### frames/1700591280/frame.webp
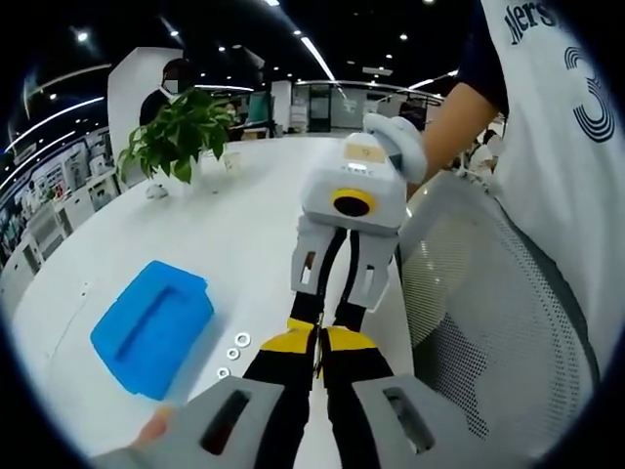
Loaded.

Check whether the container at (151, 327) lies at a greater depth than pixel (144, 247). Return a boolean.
False
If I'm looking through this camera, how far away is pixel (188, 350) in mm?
177
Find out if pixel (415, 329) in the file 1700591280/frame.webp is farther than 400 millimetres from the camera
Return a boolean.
False
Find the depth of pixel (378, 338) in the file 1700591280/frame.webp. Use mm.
206
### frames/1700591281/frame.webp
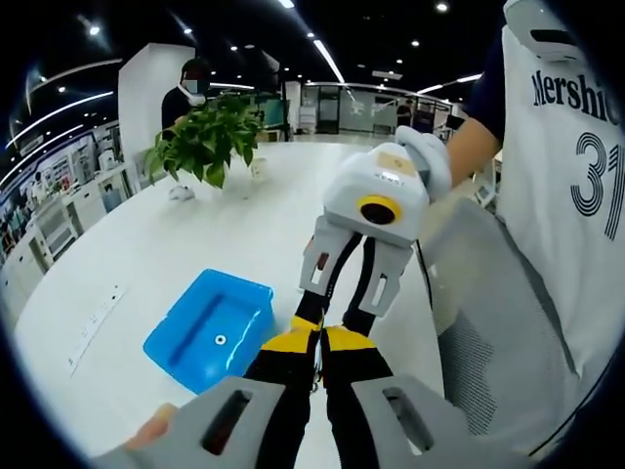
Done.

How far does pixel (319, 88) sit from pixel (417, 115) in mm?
2991
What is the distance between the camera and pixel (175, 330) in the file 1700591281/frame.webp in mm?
210
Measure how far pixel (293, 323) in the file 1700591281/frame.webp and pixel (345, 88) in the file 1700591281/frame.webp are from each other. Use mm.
6599
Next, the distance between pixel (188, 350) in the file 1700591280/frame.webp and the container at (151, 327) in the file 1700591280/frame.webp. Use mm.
76
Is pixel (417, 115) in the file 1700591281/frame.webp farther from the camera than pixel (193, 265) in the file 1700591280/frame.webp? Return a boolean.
True
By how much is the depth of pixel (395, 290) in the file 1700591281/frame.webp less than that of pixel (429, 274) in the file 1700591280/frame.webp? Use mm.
118
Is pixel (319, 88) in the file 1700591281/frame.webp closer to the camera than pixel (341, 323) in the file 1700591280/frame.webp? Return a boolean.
False
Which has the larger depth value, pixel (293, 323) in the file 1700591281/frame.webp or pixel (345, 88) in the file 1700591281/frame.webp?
pixel (345, 88) in the file 1700591281/frame.webp
